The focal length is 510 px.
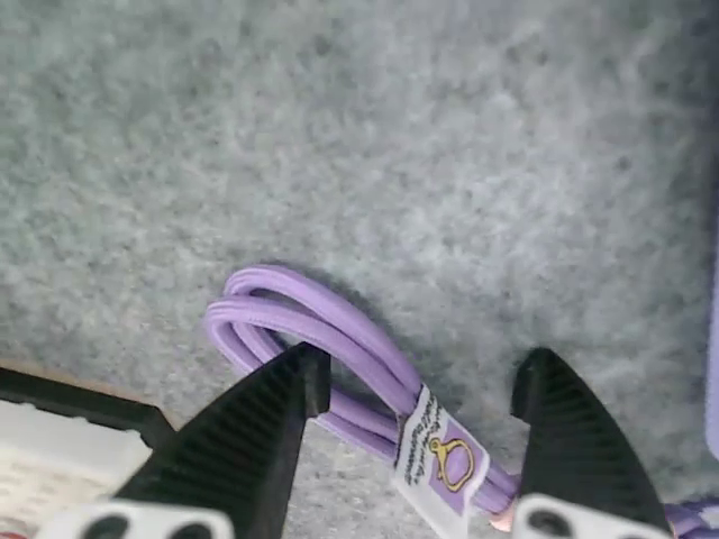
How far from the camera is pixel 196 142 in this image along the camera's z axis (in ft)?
0.34

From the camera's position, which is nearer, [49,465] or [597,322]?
[597,322]

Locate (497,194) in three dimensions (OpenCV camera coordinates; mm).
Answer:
(25, -15, 99)

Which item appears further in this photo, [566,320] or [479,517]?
[479,517]

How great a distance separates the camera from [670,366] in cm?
11.8

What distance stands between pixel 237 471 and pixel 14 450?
9.1 centimetres

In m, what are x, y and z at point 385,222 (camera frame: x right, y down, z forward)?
(0.003, -0.010, 0.105)

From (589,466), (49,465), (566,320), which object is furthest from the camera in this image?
(49,465)

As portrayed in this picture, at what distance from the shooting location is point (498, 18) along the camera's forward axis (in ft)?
0.28

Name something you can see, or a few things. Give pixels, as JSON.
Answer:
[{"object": "purple cord", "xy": [305, 313]}]

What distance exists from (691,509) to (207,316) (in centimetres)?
13.7

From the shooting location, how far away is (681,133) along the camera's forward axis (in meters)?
0.09

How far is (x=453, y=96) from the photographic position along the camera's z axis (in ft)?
0.30

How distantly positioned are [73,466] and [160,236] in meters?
0.07

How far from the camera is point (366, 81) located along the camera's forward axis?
0.09m

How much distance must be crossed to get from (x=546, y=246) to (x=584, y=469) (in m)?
0.04

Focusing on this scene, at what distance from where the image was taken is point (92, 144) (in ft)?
0.35

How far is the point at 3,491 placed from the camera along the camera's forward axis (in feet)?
0.49
